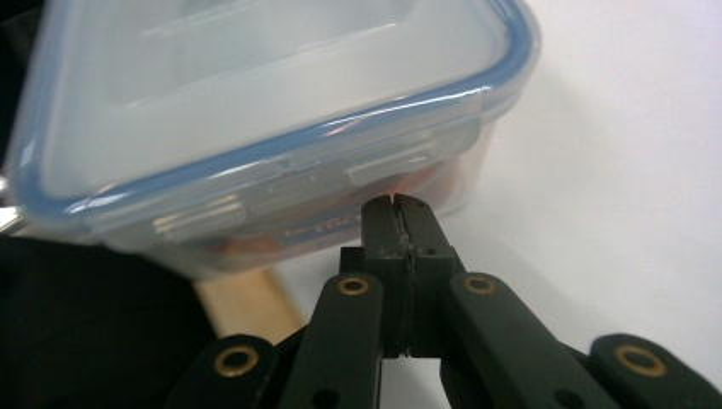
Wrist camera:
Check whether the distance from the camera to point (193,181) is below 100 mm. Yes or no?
Yes.
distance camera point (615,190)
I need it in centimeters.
14.8 cm.
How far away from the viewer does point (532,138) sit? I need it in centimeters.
16.5 cm.
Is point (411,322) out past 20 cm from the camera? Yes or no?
No.
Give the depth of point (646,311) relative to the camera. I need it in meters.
0.126 m.
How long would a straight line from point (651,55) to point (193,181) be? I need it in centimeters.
20.8 cm.
